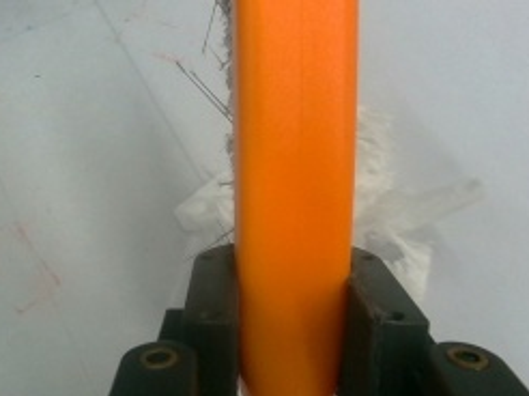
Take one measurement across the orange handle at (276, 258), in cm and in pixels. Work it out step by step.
Real size ≈ 2.1 cm
Opposite edges: (237, 258), (349, 258)
Size in the image = 349 − 237 = 112 px
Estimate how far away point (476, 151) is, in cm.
25.1
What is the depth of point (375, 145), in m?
0.250
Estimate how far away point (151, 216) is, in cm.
23.7
